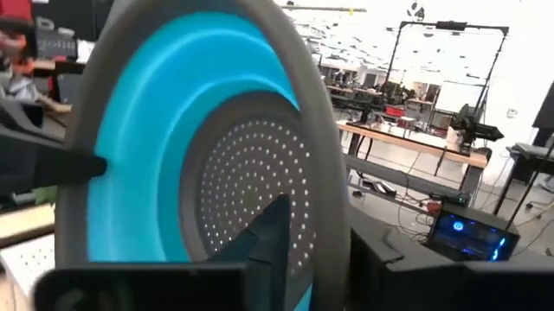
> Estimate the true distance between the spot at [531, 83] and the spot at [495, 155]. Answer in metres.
2.402
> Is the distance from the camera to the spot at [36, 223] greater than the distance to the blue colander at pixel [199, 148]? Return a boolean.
true
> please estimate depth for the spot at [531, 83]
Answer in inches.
153.7
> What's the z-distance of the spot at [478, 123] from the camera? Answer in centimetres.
242.9
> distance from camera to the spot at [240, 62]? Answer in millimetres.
155
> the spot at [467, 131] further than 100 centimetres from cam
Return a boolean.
true
